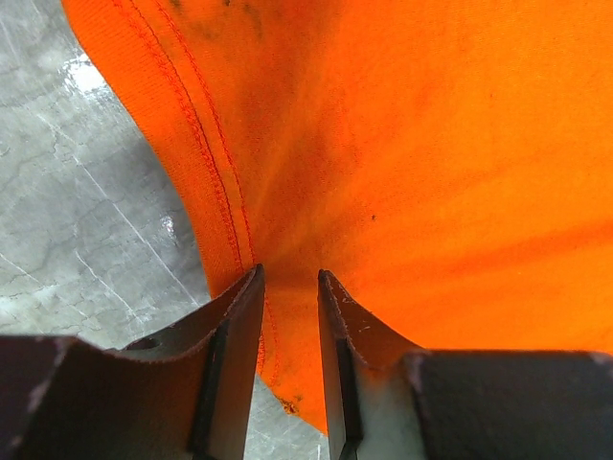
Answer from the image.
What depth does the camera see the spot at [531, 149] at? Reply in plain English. Along the camera's viewing axis, the spot at [531, 149] is 159 millimetres out.
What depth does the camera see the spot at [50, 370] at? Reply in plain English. Along the camera's viewing axis, the spot at [50, 370] is 32 millimetres out.
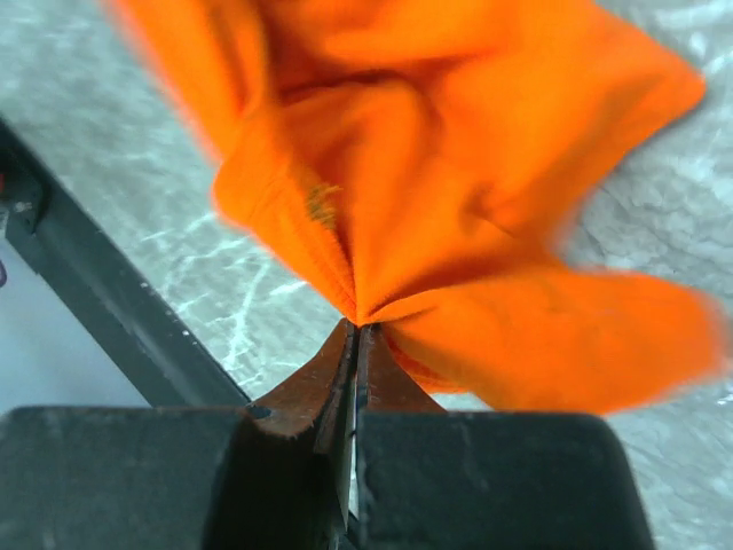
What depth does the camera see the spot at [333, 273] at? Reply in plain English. Along the camera's viewing axis, the spot at [333, 273] is 162 millimetres out.
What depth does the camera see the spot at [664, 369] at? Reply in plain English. Along the camera's viewing axis, the spot at [664, 369] is 218 millimetres out.
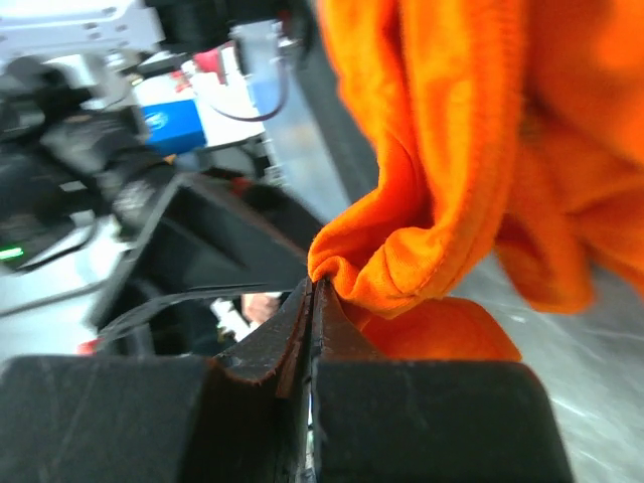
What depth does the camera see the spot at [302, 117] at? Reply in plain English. Along the camera's viewing axis, the spot at [302, 117] is 558 millimetres out.
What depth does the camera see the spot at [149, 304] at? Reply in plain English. Along the camera's viewing axis, the spot at [149, 304] is 204 millimetres out.
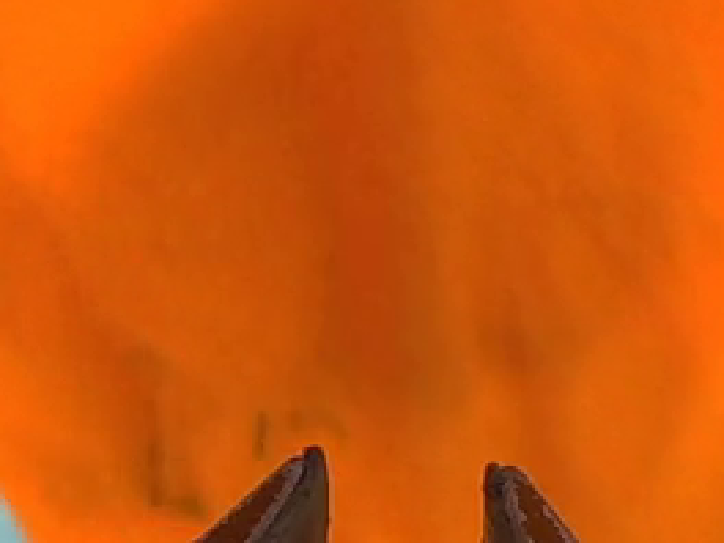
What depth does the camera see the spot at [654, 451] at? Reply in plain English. Along the camera's viewing axis, the spot at [654, 451] is 179 millimetres out.
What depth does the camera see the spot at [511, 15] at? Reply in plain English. Along the camera's viewing axis, the spot at [511, 15] is 158 millimetres out.
